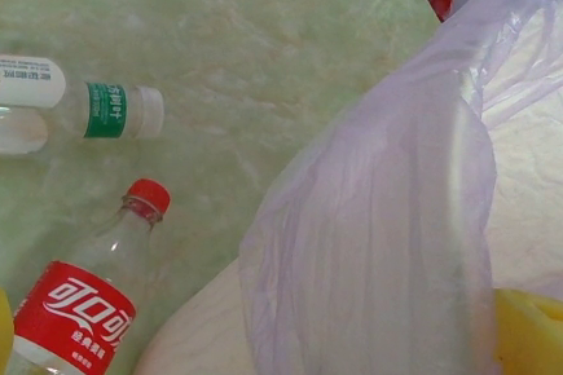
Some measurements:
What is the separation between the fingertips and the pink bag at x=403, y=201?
36 mm.

